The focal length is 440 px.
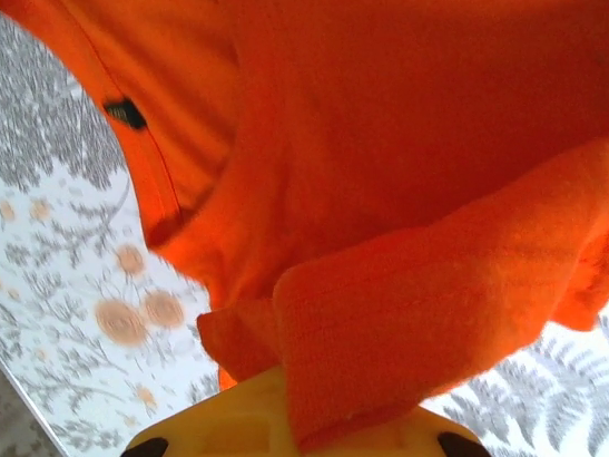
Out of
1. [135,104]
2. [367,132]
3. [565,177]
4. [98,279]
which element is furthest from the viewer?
[98,279]

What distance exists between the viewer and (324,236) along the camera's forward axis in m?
0.221

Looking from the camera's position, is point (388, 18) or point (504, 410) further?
point (504, 410)

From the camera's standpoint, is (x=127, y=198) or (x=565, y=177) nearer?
(x=565, y=177)

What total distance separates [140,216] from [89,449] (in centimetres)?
26.1

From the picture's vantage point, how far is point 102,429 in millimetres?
358

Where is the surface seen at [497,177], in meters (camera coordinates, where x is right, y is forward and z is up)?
(0.083, 0.189, 0.022)

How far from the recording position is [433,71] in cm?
18.2

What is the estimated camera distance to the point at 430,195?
7.88 inches

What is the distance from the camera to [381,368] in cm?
7.1

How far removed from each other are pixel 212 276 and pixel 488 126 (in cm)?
16.1

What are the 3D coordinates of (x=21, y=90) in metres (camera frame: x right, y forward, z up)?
(-0.160, 0.238, 0.078)

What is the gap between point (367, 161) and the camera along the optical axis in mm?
203

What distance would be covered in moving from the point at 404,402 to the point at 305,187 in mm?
154

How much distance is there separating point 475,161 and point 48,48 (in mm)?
222

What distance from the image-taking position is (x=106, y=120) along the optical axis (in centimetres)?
23.3

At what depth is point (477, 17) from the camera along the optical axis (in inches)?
6.68

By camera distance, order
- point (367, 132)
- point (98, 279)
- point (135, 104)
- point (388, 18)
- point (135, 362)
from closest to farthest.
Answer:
point (388, 18) < point (367, 132) < point (135, 104) < point (98, 279) < point (135, 362)

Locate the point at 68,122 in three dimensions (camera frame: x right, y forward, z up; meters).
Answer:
(-0.133, 0.239, 0.060)

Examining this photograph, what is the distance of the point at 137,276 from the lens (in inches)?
10.82

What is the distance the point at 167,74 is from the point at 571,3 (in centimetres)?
17.3

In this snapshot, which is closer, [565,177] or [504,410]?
[565,177]

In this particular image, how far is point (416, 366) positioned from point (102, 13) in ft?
0.702
